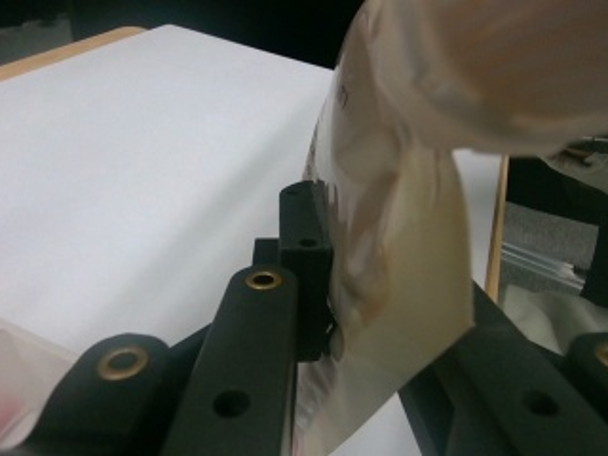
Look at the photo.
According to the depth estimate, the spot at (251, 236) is 30.7 cm from the camera.
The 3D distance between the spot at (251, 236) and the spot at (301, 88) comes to 27.5 cm.
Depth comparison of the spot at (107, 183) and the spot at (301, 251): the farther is the spot at (107, 183).
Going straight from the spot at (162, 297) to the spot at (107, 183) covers 13.0 cm.
